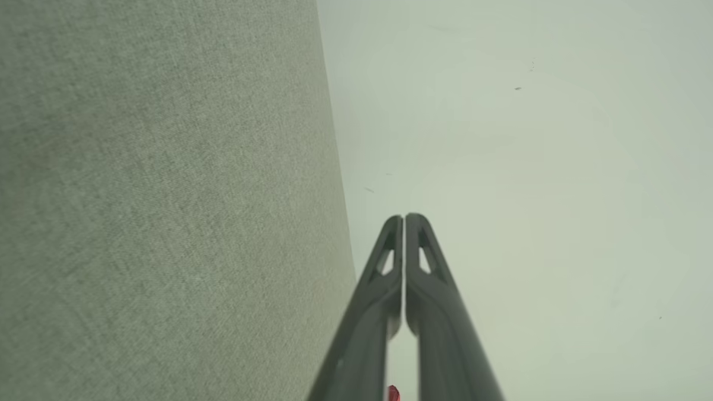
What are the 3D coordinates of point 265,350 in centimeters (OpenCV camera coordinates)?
(-6.4, 10.8, 27.8)

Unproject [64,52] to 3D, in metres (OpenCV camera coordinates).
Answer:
(-0.101, -0.051, 0.135)

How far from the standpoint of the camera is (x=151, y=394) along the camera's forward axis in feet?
0.586

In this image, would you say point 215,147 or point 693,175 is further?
point 693,175

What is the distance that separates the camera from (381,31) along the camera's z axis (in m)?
0.466

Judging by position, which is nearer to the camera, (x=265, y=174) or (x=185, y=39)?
(x=185, y=39)

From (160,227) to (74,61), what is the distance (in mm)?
75

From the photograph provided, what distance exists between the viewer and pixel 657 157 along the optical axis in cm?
44.6

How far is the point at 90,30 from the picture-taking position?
0.143 m

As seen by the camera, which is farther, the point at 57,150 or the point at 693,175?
the point at 693,175

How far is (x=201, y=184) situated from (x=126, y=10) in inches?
3.35

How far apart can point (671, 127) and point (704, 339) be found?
0.379 meters

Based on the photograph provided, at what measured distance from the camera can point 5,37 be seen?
0.118 m

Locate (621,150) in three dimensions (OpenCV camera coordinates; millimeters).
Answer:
(349, -66, 451)

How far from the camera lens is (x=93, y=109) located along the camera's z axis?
0.479 ft

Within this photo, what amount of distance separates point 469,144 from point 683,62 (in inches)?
10.94

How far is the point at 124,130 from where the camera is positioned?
0.522ft

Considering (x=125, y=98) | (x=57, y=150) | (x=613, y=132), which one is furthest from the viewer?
(x=613, y=132)

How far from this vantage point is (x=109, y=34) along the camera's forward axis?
0.150 m

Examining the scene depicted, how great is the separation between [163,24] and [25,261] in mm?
113

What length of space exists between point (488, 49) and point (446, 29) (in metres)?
0.058

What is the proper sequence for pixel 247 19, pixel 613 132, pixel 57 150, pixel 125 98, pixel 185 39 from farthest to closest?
pixel 613 132 > pixel 247 19 > pixel 185 39 > pixel 125 98 > pixel 57 150

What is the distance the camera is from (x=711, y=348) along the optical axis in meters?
0.540
